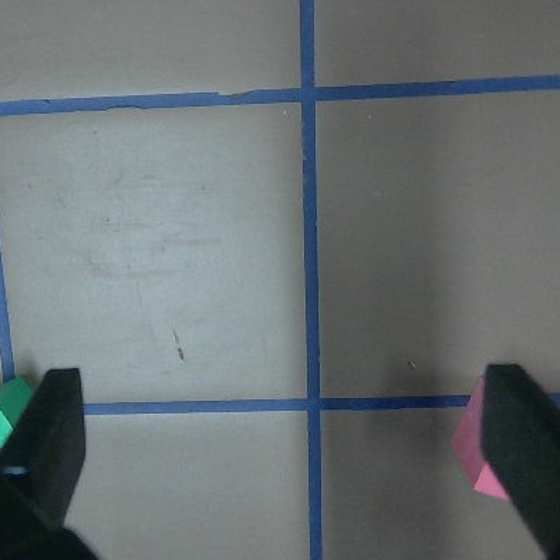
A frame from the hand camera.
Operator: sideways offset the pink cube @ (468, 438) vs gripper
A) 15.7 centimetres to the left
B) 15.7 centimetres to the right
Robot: B) 15.7 centimetres to the right
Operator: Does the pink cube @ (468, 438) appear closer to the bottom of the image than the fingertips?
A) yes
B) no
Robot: A) yes
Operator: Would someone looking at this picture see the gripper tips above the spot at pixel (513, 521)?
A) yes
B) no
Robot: A) yes
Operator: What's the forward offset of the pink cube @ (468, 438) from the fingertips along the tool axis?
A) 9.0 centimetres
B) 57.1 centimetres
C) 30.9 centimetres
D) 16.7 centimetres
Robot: C) 30.9 centimetres
